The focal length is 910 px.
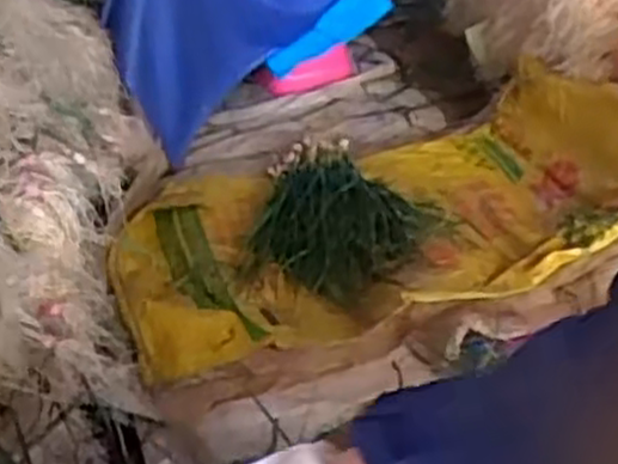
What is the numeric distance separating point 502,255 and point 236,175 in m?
0.502

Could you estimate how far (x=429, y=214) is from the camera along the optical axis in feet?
4.693

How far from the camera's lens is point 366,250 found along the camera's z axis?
131.8 centimetres

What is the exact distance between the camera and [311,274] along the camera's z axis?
1295 millimetres

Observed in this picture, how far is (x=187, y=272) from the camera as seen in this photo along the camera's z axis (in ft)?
4.231

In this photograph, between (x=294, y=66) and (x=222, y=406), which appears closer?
(x=222, y=406)

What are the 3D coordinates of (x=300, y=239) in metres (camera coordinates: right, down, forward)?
(-0.013, 0.011, 1.344)

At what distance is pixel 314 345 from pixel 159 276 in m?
0.256

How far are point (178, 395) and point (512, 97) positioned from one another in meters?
0.934

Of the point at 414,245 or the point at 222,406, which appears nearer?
the point at 222,406

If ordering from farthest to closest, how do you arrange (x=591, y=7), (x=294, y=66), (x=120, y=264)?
(x=294, y=66)
(x=591, y=7)
(x=120, y=264)

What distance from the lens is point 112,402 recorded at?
1054mm

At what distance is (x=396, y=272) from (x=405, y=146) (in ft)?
1.601

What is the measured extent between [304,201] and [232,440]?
439 mm

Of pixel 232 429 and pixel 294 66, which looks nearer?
pixel 232 429

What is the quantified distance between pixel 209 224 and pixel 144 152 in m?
0.182

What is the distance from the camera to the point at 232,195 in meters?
1.523

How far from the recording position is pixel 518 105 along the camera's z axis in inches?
66.28

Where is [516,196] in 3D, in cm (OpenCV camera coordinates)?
(34.2, -5.9, 151.1)

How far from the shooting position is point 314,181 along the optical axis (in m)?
1.462

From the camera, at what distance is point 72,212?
3.134 feet

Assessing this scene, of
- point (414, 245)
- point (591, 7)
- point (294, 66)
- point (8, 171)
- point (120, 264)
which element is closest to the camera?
point (8, 171)

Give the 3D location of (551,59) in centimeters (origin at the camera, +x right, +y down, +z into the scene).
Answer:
(43.8, -31.2, 164.9)
